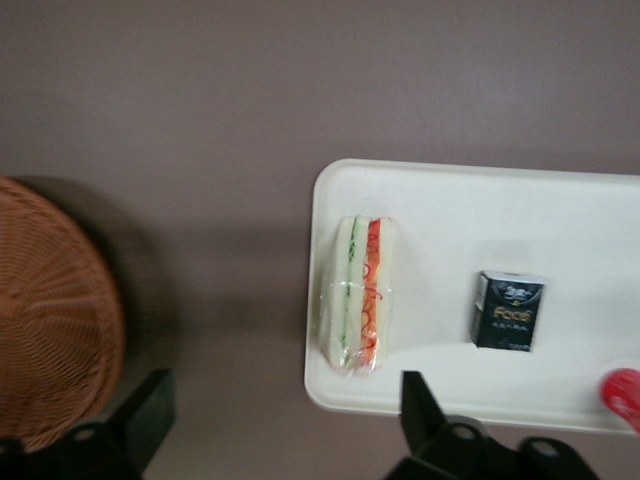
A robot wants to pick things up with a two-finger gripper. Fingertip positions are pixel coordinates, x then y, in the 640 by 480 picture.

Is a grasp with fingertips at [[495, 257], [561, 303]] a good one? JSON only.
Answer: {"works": false, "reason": "slips"}

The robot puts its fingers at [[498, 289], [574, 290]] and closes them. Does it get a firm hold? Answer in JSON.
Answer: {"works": false, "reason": "finger_hits_object"}

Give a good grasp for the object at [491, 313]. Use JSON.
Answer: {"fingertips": [[455, 329], [540, 327]]}

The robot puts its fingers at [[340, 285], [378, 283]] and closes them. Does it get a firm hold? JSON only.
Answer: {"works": false, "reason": "too_narrow"}

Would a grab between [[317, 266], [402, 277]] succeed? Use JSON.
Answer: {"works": true}

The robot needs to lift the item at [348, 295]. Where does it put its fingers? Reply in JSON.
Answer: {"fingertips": [[315, 295], [401, 305]]}

